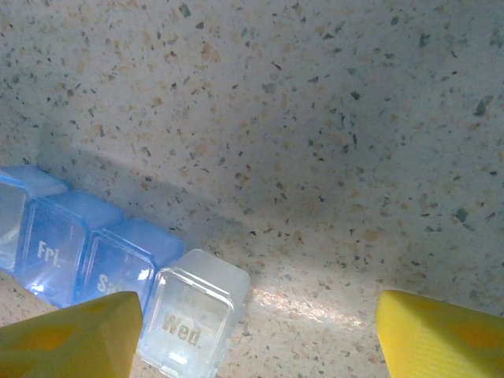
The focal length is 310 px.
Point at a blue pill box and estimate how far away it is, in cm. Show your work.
Location: (58, 224)
Opposite edges: (29, 289), (87, 192)
Size in the image = sqrt((87 - 29)^2 + (289 - 192)^2) = 113 px
Physical size ≈ 4.3 cm
Depth = focal length * physical size / size in the image = 310 * 4.3 / 113 = 11.8 cm
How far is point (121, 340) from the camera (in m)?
0.08
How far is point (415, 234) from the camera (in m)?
0.10
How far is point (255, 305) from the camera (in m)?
0.12
